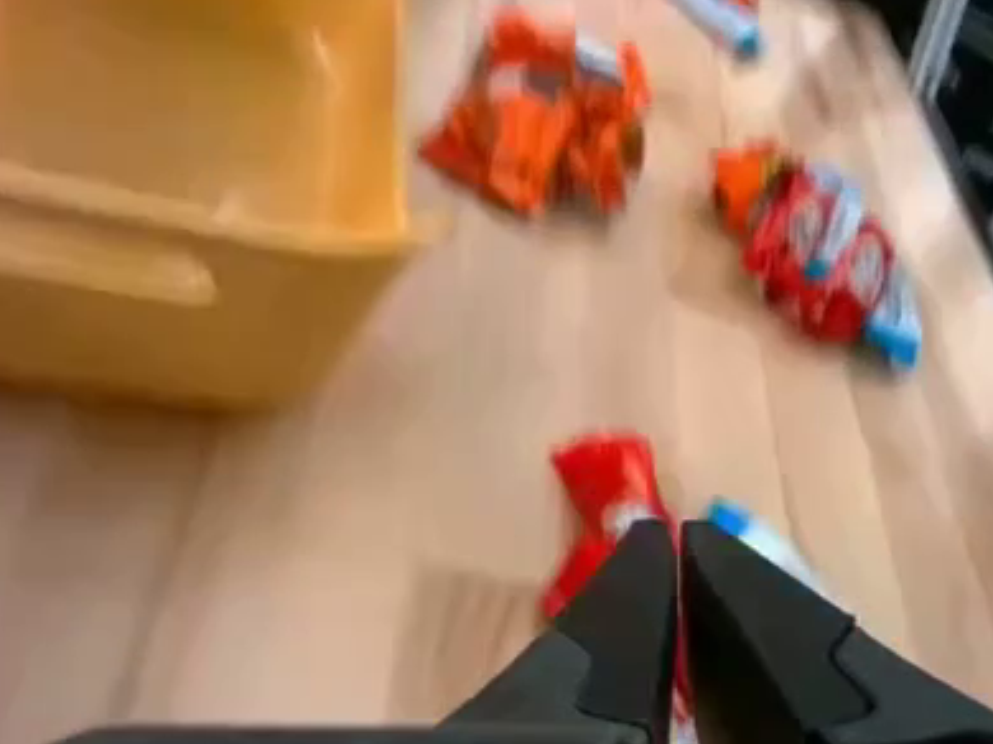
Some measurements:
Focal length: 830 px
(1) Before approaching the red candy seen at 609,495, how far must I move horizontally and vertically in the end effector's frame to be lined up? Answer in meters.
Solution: 0.009 left; 0.053 down
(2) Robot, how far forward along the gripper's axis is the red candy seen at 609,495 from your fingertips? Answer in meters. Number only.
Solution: 0.127
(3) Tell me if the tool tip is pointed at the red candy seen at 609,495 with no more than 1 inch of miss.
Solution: No.
